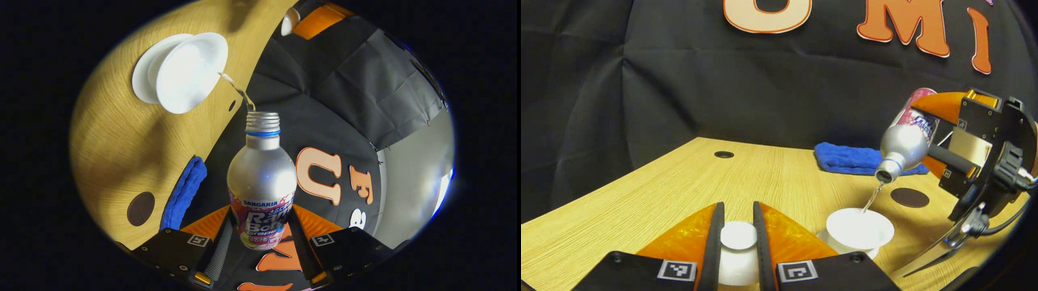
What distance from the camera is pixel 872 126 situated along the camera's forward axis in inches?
25.14

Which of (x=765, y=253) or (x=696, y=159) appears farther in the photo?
(x=696, y=159)

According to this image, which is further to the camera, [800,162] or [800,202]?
[800,162]

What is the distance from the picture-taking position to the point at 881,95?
0.590 metres

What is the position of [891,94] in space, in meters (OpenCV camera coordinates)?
(0.369, -0.164, 0.585)

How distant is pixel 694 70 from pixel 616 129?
13.92 inches

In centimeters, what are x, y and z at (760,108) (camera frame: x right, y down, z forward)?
(-5.7, -13.1, 63.1)

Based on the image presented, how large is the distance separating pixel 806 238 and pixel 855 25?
64.4cm

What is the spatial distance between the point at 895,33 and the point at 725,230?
0.702 meters

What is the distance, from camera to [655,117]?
60.3 cm

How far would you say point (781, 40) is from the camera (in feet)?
1.771

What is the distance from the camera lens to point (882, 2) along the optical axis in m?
0.441

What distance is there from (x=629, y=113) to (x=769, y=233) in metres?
0.708

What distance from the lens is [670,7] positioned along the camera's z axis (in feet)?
1.523

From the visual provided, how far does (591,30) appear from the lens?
0.305 m

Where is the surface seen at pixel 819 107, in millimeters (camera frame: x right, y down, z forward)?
(127, -129, 626)

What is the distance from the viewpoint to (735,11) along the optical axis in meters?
0.498

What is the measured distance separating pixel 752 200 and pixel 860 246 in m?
0.224

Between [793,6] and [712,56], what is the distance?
1.024 feet

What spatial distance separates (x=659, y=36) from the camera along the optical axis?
0.498 meters

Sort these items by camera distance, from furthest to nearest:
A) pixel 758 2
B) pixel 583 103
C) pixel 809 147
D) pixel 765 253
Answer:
pixel 809 147 > pixel 758 2 > pixel 583 103 > pixel 765 253

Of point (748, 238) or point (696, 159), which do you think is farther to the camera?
point (696, 159)

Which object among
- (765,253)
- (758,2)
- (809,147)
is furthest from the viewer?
(809,147)
